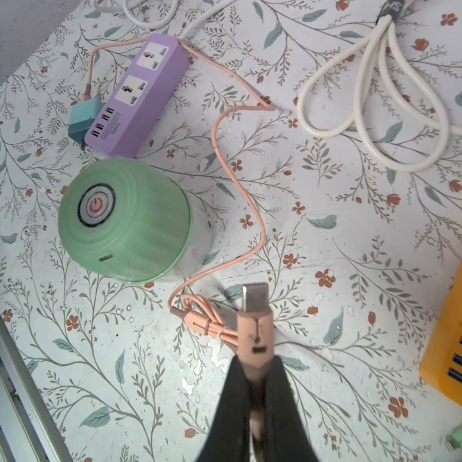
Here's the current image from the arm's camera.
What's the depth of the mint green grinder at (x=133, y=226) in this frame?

about 17.1 centimeters

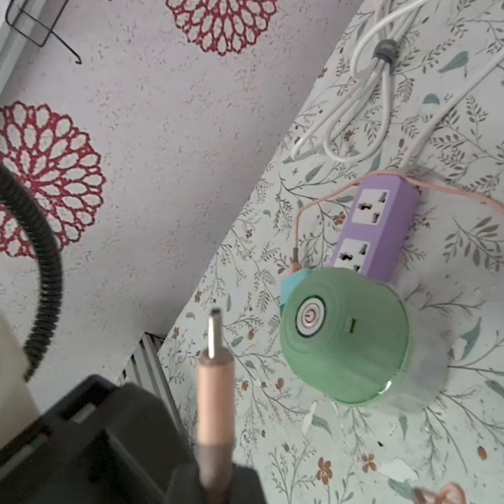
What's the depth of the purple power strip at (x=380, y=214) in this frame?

about 42.7 centimeters

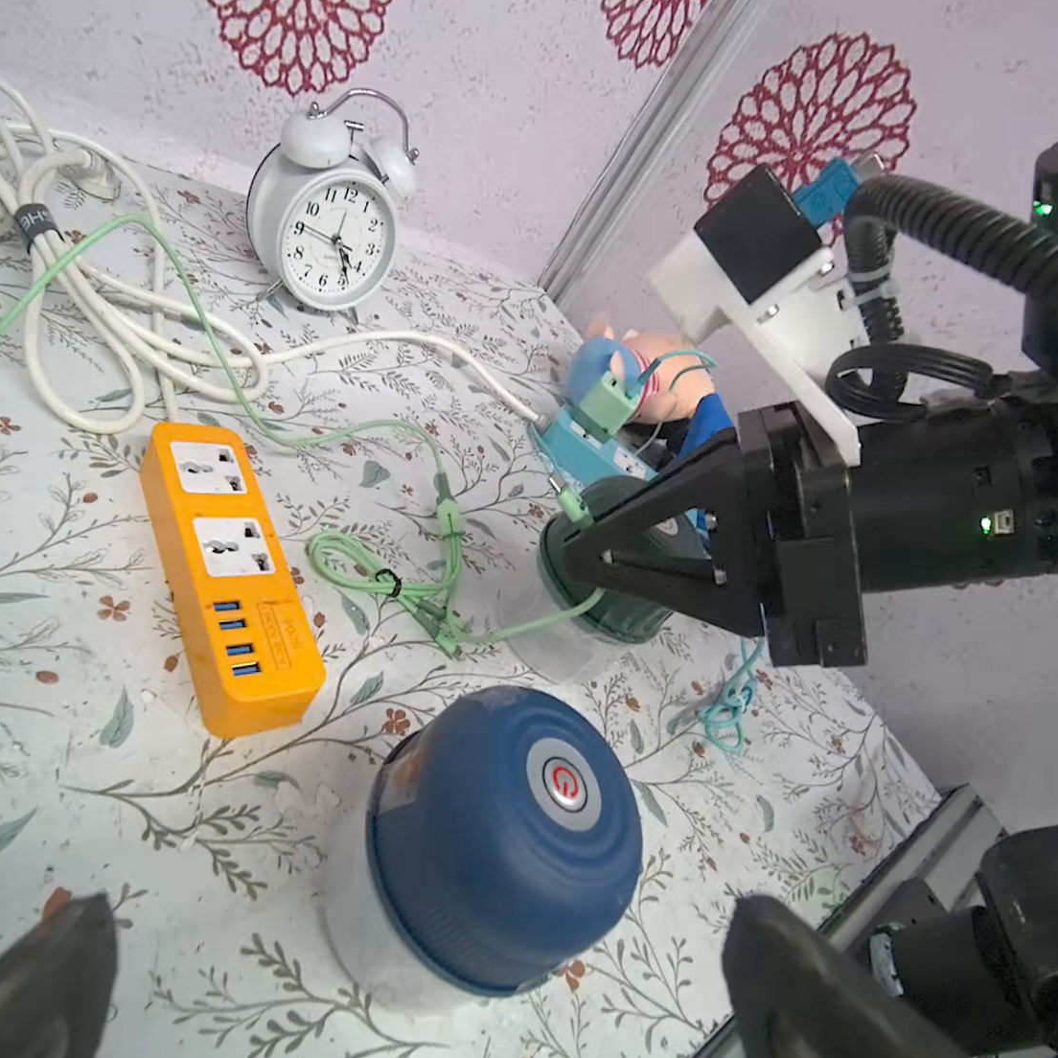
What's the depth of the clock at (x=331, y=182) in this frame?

about 44.9 centimeters

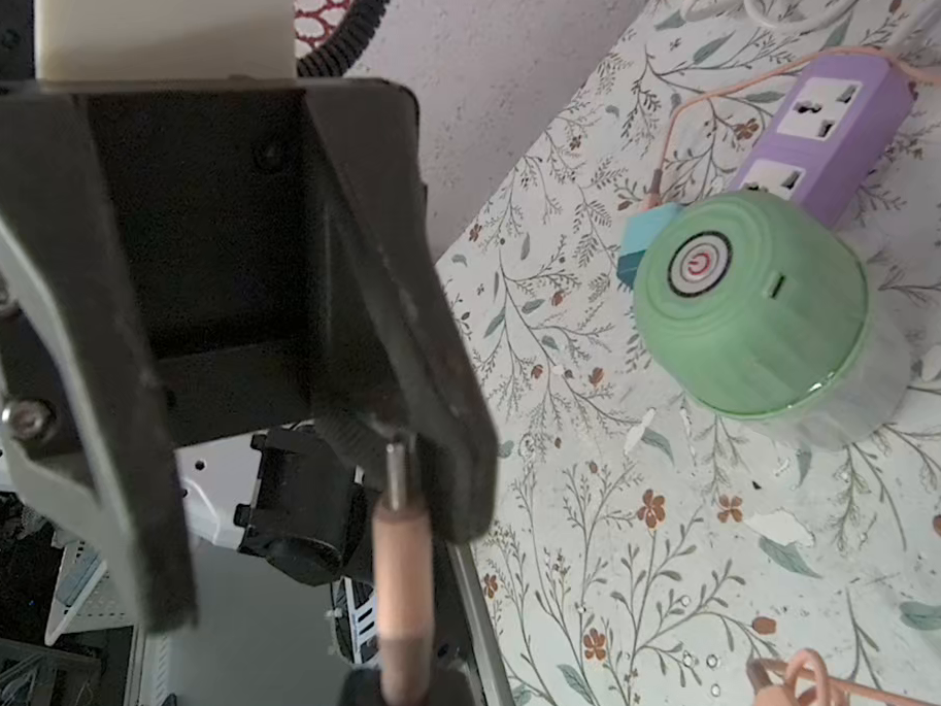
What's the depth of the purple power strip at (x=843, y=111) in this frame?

about 36.6 centimeters

